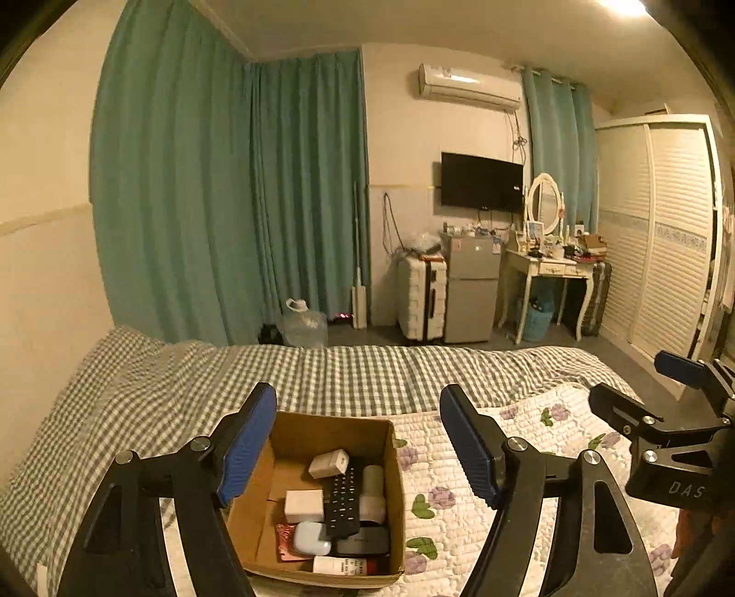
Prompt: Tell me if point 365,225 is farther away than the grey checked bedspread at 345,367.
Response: yes

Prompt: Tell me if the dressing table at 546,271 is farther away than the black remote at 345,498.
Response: yes

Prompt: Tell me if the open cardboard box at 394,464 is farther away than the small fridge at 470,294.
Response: no

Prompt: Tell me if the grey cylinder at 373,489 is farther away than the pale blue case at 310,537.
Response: yes

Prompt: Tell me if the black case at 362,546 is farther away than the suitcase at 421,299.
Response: no

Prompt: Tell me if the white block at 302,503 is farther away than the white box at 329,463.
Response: no

